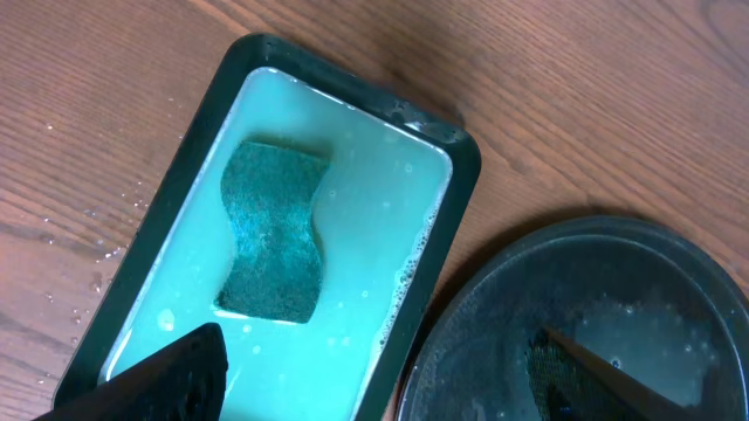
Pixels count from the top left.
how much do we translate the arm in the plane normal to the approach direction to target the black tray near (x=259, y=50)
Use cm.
left by 8.2 cm; up by 5.7 cm
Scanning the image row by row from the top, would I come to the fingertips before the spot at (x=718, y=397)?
yes
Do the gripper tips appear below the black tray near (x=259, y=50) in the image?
yes
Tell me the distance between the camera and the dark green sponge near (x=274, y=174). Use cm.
25.8 cm
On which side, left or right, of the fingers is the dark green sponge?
left
